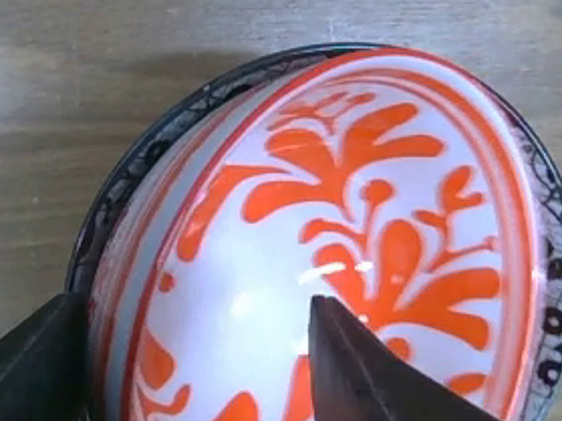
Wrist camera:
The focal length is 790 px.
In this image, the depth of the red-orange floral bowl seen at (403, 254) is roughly 0.171 metres.
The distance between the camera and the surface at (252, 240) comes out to 0.157 metres.
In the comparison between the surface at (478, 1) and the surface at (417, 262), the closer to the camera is the surface at (417, 262).
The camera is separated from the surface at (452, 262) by 0.172 metres.
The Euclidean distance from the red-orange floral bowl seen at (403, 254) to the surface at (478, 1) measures 0.093 metres.
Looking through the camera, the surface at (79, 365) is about 0.136 metres away.
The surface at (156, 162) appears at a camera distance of 0.146 metres.
